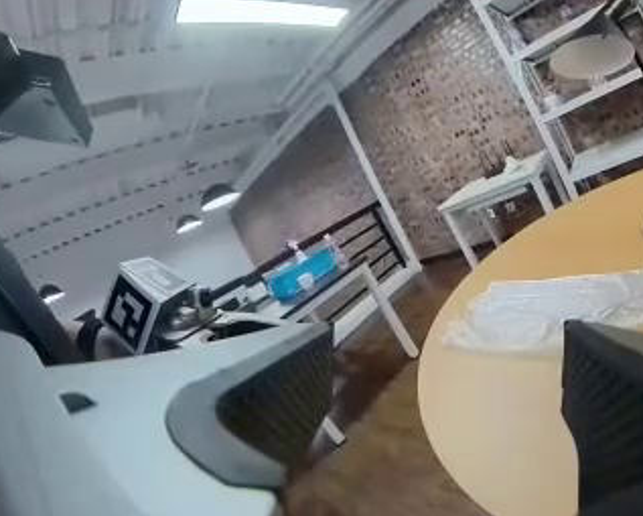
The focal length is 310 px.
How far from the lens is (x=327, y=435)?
5.423 ft

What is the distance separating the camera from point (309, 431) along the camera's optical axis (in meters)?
0.099

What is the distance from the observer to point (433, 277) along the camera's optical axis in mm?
2942

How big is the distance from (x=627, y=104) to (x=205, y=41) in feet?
11.328

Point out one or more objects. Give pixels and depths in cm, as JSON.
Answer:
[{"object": "bag", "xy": [595, 305], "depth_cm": 35.3}]

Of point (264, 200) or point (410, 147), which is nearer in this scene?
point (410, 147)

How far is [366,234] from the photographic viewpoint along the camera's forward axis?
11.755 ft

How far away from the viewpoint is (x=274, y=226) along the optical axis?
19.146 feet

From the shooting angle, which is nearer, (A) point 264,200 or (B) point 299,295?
(B) point 299,295

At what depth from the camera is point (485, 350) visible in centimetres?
47.3

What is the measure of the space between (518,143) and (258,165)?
13.661 feet

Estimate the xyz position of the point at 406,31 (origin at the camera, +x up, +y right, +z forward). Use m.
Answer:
(2.026, 0.635, 2.209)

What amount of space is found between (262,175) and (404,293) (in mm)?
3468

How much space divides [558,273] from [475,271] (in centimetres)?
27.6

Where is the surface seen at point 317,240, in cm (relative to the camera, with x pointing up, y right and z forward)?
(16.0, -4.0, 304.3)

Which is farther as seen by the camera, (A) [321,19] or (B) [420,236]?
(B) [420,236]

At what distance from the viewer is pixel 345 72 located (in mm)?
2959

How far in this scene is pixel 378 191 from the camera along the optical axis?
132.02 inches
